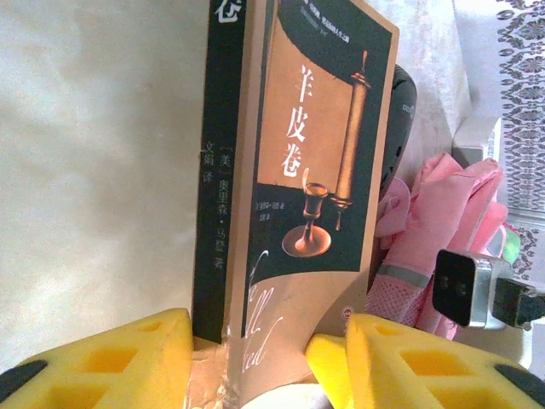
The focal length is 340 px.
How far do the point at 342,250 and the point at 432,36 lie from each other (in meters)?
0.271

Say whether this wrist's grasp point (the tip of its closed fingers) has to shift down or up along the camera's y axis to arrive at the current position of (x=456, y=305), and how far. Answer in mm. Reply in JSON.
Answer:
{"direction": "down", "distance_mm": 25}

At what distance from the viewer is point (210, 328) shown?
0.098 meters

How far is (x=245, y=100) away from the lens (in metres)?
0.091

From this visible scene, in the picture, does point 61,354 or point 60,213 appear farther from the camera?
point 60,213

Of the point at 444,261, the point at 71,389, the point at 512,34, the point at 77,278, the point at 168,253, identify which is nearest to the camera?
the point at 71,389

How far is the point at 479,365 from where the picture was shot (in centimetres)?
6.4

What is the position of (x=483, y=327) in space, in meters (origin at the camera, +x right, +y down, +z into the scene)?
(0.122, 0.068, 0.187)

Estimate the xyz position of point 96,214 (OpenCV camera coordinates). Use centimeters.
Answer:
(-5.4, 0.2, 10.6)

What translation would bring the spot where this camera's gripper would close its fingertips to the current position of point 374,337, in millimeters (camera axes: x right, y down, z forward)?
(24, -5, -18)

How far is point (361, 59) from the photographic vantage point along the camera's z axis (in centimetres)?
12.4

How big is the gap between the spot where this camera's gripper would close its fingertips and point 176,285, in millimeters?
56

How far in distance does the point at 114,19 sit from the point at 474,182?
265mm

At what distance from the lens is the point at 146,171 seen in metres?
0.116

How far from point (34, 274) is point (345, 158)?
11.2cm

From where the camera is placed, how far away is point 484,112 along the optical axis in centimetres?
50.8

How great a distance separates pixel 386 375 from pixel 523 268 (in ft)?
3.246

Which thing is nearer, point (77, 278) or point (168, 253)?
point (77, 278)

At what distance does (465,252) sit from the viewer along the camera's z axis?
0.703ft

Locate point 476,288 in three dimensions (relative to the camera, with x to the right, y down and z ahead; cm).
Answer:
(11.9, 4.6, 18.8)

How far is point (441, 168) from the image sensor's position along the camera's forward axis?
0.992 feet

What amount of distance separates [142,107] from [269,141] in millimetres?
44

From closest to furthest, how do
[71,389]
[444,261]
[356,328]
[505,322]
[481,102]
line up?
[71,389] → [356,328] → [505,322] → [444,261] → [481,102]

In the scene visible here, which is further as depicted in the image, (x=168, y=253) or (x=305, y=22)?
(x=168, y=253)

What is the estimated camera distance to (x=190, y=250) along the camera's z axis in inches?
5.40

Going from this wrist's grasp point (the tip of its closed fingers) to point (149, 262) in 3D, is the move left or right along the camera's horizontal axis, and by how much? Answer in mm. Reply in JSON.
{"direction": "left", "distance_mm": 44}

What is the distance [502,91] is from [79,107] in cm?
53.8
